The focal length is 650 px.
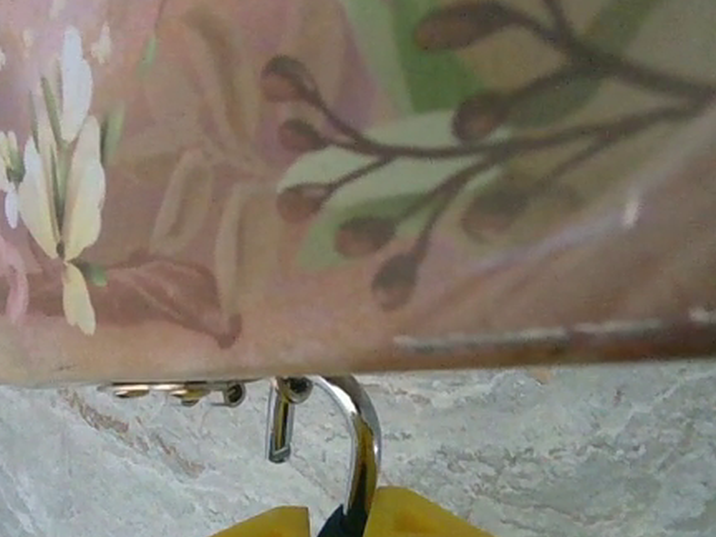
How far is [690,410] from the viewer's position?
110 mm

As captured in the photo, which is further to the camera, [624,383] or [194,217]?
[624,383]

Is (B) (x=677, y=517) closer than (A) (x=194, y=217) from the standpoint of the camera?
No

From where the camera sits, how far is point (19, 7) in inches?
2.98

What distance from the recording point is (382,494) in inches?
3.47

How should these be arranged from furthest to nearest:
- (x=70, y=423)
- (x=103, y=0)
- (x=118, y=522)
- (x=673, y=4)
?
1. (x=70, y=423)
2. (x=118, y=522)
3. (x=103, y=0)
4. (x=673, y=4)

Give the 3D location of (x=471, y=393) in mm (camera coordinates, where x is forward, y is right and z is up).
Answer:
(140, 24, -27)

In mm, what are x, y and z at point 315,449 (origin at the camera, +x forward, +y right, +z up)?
(178, -12, -51)

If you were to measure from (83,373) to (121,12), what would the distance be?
4.3 cm

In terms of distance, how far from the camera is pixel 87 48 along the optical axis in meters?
0.07

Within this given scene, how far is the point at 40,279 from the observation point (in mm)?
83

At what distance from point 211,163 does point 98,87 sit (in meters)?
0.02

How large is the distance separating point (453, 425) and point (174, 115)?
10.5 cm

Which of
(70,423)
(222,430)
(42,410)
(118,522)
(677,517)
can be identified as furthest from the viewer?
(42,410)

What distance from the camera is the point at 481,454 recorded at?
14.0 cm

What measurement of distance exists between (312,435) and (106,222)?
121mm

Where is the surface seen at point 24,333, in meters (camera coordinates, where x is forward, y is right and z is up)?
(0.089, -0.048, -0.009)

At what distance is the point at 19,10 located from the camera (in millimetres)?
76

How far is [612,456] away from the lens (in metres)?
0.12

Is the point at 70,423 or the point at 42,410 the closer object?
the point at 70,423

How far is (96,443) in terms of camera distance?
28.3 centimetres

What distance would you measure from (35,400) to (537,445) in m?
0.29

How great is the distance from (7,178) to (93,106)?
0.03 meters
